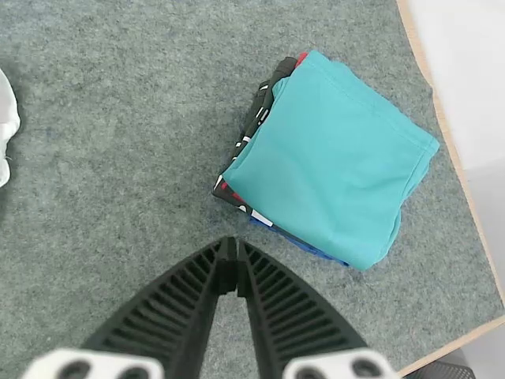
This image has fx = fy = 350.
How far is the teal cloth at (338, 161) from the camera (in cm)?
30.2
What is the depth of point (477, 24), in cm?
42.5
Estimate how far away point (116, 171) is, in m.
0.307
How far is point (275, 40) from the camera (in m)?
0.403
